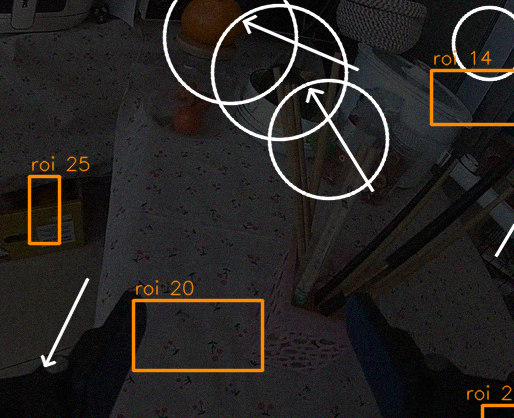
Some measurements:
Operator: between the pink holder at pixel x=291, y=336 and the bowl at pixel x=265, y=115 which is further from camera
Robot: The bowl.
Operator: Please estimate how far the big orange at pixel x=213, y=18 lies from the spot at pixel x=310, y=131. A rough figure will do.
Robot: About 0.20 meters.
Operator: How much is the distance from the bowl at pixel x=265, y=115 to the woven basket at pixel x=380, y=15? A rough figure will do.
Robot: About 0.27 meters.
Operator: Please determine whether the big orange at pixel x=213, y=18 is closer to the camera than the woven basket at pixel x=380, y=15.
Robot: Yes.
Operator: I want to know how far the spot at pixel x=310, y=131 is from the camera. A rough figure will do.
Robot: About 0.45 meters.
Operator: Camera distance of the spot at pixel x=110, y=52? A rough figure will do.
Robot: About 0.45 meters.
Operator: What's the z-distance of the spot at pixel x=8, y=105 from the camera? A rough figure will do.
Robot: About 0.38 meters.
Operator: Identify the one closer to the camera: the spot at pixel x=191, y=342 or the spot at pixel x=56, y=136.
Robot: The spot at pixel x=191, y=342.
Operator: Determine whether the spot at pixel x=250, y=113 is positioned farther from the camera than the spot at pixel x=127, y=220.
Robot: Yes.
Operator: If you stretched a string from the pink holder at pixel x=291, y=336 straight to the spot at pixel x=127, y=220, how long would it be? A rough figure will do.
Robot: About 0.20 meters.
